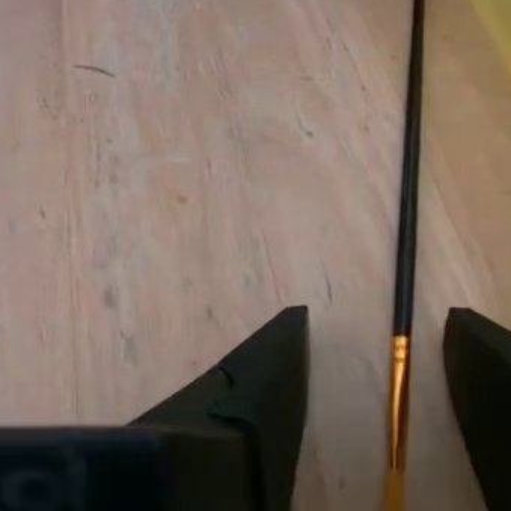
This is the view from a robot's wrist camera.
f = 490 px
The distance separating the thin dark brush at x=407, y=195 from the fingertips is 3.0 cm.
